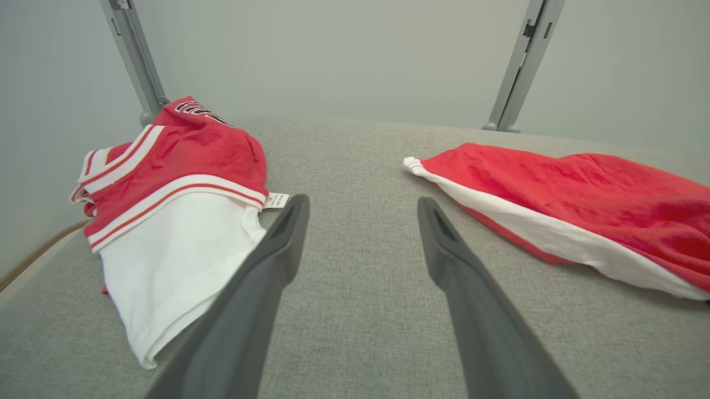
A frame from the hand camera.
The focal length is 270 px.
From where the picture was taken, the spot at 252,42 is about 68 cm away.
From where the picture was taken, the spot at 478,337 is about 6 cm away.
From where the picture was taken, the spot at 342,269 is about 21 cm away.
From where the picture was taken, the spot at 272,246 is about 8 cm away.
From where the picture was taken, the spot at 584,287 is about 20 cm away.
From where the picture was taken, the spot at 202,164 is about 23 cm away.
